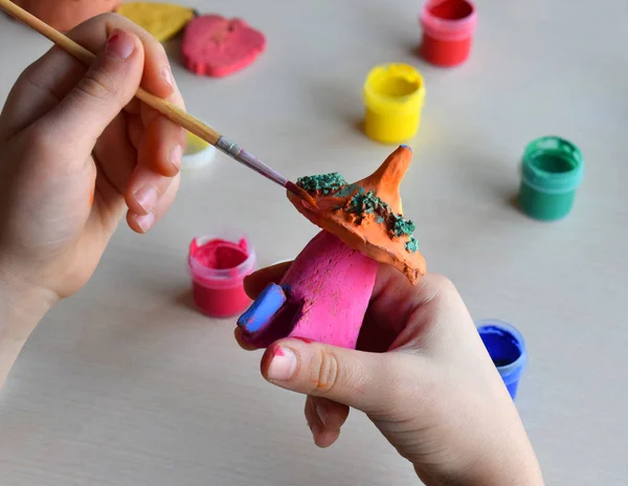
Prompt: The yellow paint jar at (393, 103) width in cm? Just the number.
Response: 3.1

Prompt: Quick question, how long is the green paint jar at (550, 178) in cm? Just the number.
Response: 4.3

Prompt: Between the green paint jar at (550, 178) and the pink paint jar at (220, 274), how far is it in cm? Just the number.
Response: 17.4

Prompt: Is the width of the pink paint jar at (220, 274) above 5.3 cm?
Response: No

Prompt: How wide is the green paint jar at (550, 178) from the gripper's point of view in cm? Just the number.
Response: 3.0

